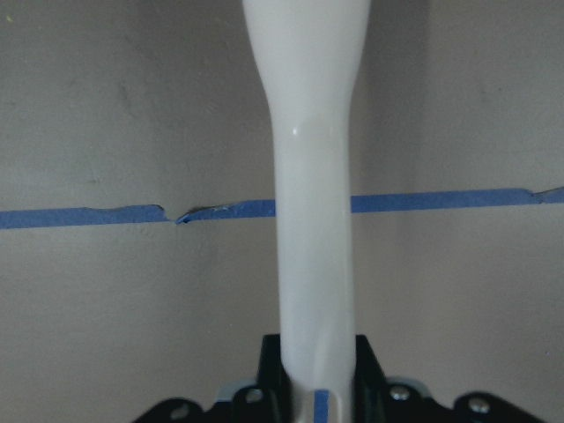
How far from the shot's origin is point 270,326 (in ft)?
0.807

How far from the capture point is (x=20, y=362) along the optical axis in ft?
0.819

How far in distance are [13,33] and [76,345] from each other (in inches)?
6.83

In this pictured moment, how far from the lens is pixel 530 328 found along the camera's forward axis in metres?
0.257

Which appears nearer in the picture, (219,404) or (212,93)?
(219,404)

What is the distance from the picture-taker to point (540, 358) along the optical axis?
0.270 m

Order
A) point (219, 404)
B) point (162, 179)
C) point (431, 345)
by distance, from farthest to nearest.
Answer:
point (431, 345), point (162, 179), point (219, 404)

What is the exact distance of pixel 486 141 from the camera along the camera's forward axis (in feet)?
0.655

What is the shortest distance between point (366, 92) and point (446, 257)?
10.6 centimetres

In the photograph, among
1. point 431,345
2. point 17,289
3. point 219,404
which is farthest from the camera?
point 431,345

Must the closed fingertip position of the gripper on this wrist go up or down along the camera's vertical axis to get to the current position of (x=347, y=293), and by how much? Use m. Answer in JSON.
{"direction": "up", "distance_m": 0.032}

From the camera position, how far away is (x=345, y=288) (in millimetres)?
130

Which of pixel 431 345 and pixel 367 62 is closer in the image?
pixel 367 62

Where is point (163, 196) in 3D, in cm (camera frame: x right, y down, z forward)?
(-6.0, -0.8, 20.4)

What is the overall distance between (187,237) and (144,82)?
0.262 ft

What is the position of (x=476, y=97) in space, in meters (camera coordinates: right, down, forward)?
(0.090, -0.054, 0.189)

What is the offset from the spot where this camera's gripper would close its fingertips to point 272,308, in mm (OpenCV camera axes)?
(-18, -1, 80)

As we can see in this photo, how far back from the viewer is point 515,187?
212 millimetres

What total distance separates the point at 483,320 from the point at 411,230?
0.085 m

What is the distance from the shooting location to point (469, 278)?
0.777ft

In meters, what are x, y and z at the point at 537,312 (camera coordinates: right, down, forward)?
(0.157, 0.061, 0.251)

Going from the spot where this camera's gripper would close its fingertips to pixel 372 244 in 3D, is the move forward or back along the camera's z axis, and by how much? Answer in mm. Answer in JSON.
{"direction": "forward", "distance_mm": 63}

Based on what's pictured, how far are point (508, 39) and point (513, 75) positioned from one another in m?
0.016

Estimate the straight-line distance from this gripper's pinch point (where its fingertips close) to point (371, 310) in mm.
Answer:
93

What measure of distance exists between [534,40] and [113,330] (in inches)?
10.39

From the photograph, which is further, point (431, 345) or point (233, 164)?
point (431, 345)

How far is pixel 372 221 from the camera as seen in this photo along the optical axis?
0.710ft
